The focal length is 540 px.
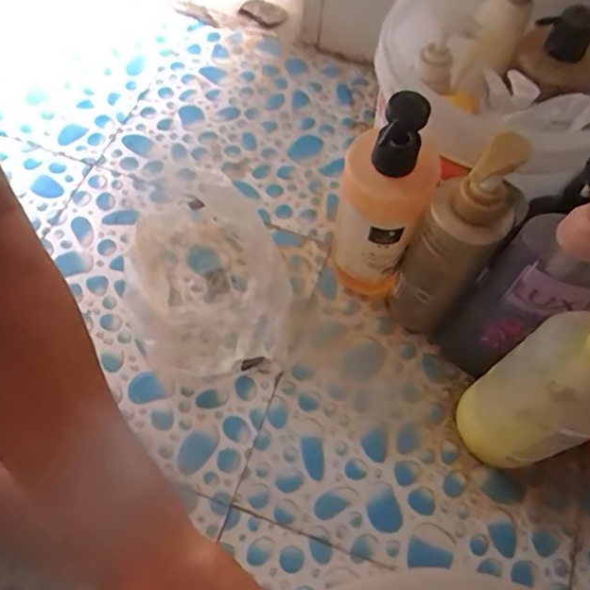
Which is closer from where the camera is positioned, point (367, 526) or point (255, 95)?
point (367, 526)

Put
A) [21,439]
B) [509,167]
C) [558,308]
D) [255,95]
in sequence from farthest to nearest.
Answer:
[255,95]
[558,308]
[509,167]
[21,439]

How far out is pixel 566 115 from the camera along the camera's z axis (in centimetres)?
49.9

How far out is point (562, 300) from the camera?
40.5cm

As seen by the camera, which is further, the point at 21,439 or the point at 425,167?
the point at 425,167

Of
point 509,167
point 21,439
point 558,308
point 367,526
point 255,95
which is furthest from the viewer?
point 255,95

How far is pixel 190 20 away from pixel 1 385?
2.247ft

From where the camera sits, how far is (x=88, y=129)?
675 millimetres

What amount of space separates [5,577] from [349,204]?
43.4 cm

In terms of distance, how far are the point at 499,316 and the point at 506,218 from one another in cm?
9.1

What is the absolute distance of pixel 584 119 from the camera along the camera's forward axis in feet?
1.61

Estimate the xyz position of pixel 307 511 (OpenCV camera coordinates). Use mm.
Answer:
(11, 196, 481)

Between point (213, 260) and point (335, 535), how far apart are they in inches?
12.13

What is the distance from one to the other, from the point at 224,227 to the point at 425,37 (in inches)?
11.33

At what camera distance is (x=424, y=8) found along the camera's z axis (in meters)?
0.53

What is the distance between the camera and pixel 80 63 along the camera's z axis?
72.9cm

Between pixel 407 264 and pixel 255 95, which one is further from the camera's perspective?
pixel 255 95

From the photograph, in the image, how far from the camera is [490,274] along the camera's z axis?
444 mm

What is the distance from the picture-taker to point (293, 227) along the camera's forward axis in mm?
631

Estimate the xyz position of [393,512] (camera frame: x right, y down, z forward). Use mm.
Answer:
(90, 199, 489)

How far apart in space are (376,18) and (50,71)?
43.6 cm

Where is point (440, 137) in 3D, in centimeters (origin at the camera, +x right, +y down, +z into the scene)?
(12.0, -13.1, 45.0)

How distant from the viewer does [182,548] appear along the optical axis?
249 millimetres
